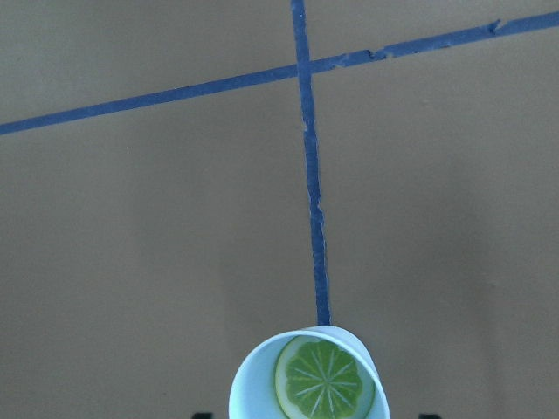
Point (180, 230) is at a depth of 311 millimetres.
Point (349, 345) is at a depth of 206 millimetres.
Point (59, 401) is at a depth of 322 millimetres.
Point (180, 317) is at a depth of 303 millimetres.
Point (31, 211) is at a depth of 350 millimetres.
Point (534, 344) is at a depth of 241 millimetres.
